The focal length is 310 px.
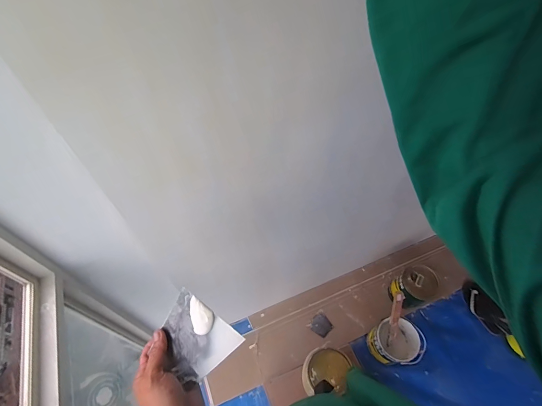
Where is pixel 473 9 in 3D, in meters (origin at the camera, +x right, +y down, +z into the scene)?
(0.099, -0.095, 0.153)

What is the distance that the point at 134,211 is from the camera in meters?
0.614

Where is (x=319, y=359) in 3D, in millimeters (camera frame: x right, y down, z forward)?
(170, 551, 1077)

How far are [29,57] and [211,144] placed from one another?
0.276 m

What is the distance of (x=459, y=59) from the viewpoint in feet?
0.533

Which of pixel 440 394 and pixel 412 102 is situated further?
pixel 440 394

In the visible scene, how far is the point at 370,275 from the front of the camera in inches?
62.65

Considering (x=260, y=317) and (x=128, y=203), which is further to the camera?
(x=260, y=317)

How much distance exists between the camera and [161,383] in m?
0.366

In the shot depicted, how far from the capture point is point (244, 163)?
0.623 meters

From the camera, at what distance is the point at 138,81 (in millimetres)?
446

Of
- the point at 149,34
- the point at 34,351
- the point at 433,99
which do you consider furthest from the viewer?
the point at 34,351

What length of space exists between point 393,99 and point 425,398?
159.6cm

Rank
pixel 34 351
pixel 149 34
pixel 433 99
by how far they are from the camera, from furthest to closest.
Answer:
pixel 34 351, pixel 149 34, pixel 433 99

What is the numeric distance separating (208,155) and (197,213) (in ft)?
0.590

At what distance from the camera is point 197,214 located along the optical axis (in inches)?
27.80

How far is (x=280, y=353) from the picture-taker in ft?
4.711

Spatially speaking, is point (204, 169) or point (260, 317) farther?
point (260, 317)

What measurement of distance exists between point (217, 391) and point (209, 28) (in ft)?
4.581

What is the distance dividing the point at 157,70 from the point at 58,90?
5.16 inches

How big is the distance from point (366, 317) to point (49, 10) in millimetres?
1578

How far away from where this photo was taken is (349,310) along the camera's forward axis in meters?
1.526

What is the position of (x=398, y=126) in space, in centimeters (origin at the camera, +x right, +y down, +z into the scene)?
(8.2, -5.0, 20.0)
